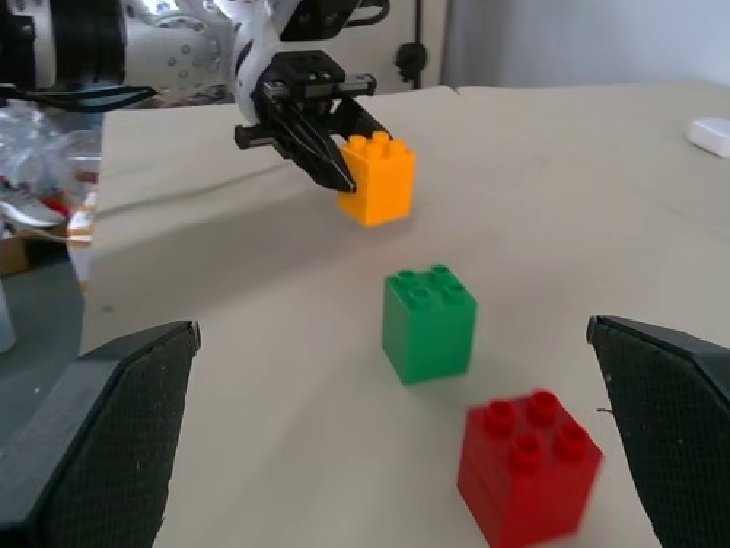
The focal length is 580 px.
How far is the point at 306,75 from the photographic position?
0.357 m

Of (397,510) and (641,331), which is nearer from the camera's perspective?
(641,331)

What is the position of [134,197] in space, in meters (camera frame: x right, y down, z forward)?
(-0.167, -0.056, 0.420)

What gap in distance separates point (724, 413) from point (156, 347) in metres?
0.075

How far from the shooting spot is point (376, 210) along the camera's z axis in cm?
35.6

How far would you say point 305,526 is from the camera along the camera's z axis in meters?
0.190

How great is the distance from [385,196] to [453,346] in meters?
0.131

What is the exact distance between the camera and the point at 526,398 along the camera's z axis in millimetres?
192

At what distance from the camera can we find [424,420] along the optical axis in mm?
235

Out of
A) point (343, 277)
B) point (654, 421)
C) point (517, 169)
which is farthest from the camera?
point (517, 169)

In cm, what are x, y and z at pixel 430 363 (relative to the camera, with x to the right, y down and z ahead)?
(2.9, 3.9, 25.2)

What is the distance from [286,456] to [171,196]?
0.877 feet

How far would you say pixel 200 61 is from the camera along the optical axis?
36.9cm

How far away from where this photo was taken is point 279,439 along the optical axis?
8.81 inches

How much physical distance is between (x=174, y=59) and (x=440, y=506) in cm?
30.4

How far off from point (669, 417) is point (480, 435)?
10.7 cm

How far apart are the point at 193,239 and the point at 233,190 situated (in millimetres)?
81

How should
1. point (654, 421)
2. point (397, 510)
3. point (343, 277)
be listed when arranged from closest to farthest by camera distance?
point (654, 421)
point (397, 510)
point (343, 277)

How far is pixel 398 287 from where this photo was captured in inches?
9.92

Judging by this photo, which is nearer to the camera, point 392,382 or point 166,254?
point 392,382

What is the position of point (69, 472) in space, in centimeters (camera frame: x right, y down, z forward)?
(-3.0, 2.0, 5.8)

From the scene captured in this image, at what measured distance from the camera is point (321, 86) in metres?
0.363

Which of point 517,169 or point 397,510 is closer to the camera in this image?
point 397,510
